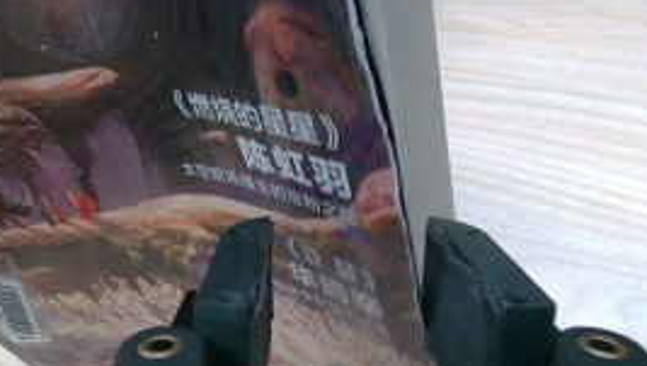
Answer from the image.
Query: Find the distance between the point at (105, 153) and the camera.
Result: 117 mm
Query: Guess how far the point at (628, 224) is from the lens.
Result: 203 mm
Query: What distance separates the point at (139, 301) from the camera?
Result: 165 mm
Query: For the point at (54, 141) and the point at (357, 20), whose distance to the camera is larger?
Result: the point at (54, 141)
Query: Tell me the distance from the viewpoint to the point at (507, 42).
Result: 317 mm
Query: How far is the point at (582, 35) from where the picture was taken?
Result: 303 mm
